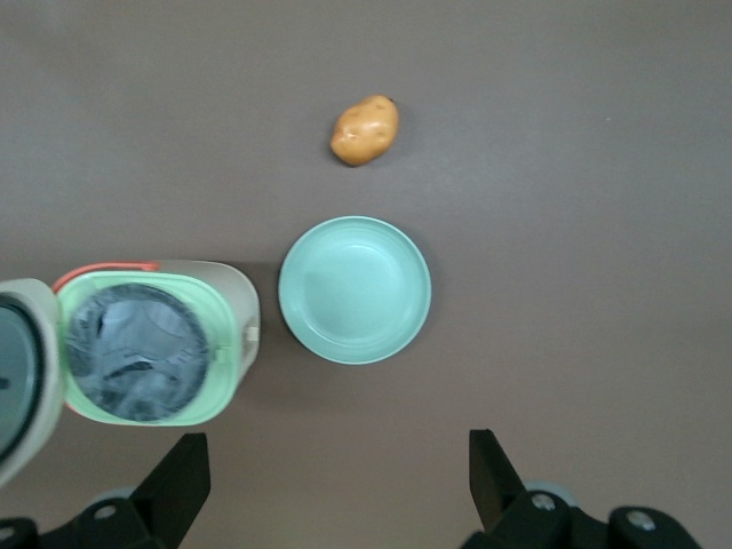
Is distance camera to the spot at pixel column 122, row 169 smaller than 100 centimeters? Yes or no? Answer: Yes
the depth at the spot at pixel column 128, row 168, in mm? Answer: 581 millimeters
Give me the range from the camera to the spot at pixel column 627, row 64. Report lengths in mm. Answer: 577 millimeters
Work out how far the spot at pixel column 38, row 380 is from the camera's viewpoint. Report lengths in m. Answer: 0.410 meters
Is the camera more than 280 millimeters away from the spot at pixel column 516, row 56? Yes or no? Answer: Yes
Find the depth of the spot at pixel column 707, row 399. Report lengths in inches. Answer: 25.3 inches
